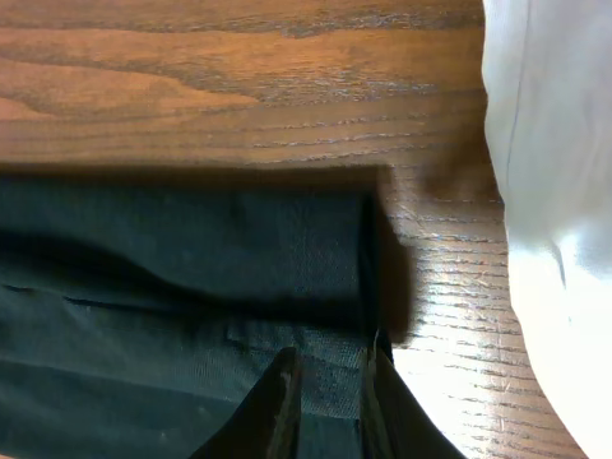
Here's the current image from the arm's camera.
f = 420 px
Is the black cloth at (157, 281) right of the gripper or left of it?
Left

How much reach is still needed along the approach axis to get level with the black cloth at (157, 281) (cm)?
7.2 cm

